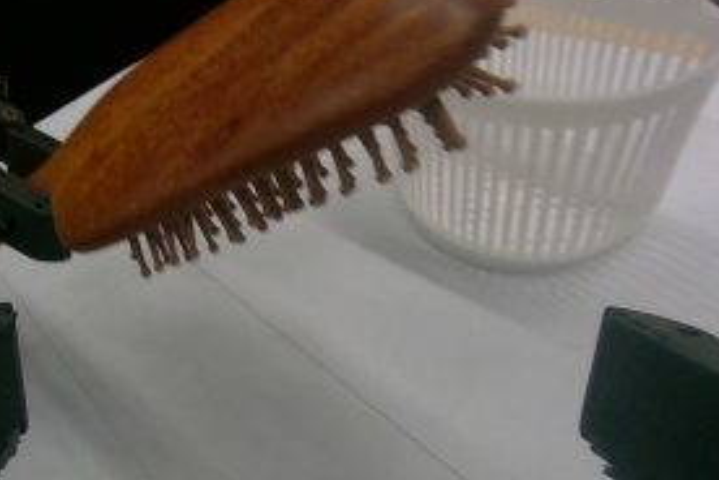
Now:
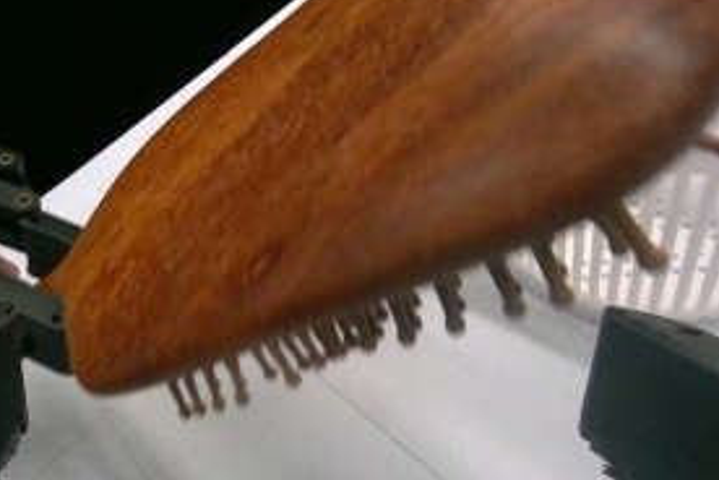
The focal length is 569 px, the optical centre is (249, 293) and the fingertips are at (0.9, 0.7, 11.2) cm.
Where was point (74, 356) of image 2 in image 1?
[61, 220]
